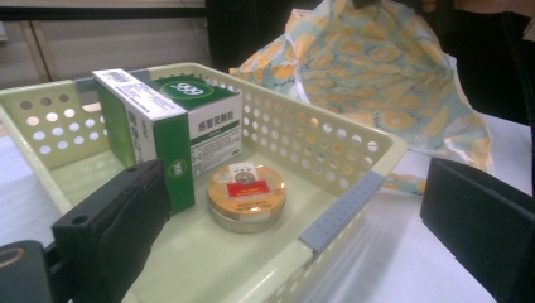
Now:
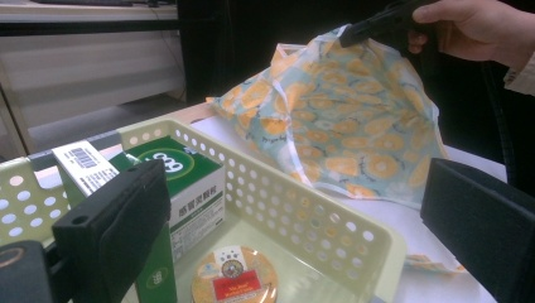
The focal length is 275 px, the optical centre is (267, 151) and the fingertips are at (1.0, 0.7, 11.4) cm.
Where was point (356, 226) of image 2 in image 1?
[362, 138]
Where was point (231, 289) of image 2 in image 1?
[243, 191]
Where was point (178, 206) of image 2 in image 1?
[197, 120]
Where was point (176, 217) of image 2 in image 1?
[195, 131]
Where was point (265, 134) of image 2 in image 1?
[276, 80]
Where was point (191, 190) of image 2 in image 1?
[210, 107]
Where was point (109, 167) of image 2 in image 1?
[139, 82]
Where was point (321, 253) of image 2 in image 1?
[329, 173]
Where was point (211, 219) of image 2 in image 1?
[228, 145]
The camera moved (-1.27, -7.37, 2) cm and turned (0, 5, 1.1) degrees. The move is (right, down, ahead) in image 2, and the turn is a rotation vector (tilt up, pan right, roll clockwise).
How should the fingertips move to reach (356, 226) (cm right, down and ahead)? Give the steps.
In image 1: (362, 138)
Lens distortion: small
Without the rotation = (362, 138) rotated by (0, -5, -1.1) degrees = (336, 137)
Disparity in y = 137 - 226 = -89 px
Pixels from centre = 137 - 151 = -14 px
Depth = (focal length * move down - pixels from centre * move ahead) / disparity = (275 * (-7.37) - (-14) * 2) / (-89) = (-2026.75 - (-28)) / (-89) = -1998.75 / (-89) = 22.5 cm
Right of the camera = (x - centre x) * depth / focal length = (356 - 267) * 22.5 / 275 = 7.3 cm
Down from the camera = (y - centre y) * depth / focal length = (226 - 151) * 22.5 / 275 = 6.1 cm
Offset = (right, down, depth) - fingertips = (7.3, 6.1, 22.5) - (1.0, 0.7, 11.4) = (6.3, 5.4, 11.1) cm
Would the fingertips close on that exact spot? no
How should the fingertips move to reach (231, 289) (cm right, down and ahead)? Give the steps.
In image 1: (243, 191)
Lens distortion: small
Without the rotation = (243, 191) rotated by (0, -5, -1.1) degrees = (219, 192)
Disparity in y = 192 - 289 = -97 px
Pixels from centre = 192 - 151 = 41 px
Depth = (focal length * move down - pixels from centre * move ahead) / disparity = (275 * (-7.37) - 41 * 2) / (-97) = (-2026.75 - 82) / (-97) = -2108.75 / (-97) = 21.7 cm
Right of the camera = (x - centre x) * depth / focal length = (231 - 267) * 21.7 / 275 = -2.8 cm
Down from the camera = (y - centre y) * depth / focal length = (289 - 151) * 21.7 / 275 = 10.9 cm
Offset = (right, down, depth) - fingertips = (-2.8, 10.9, 21.7) - (1.0, 0.7, 11.4) = (-3.8, 10.2, 10.3) cm
Would the fingertips close on that exact spot? no
